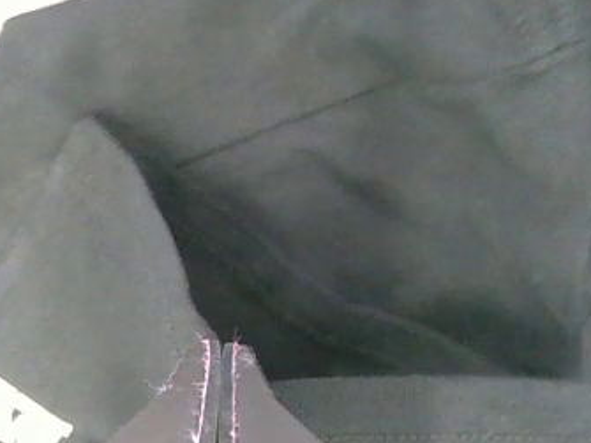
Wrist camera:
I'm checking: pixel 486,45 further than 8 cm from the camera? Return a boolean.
True
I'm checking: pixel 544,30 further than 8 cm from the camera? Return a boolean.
True
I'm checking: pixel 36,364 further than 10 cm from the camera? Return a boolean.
True
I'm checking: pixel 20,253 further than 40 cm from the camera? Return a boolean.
False
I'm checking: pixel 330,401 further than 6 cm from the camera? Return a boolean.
True
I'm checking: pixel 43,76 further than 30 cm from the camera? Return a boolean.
False
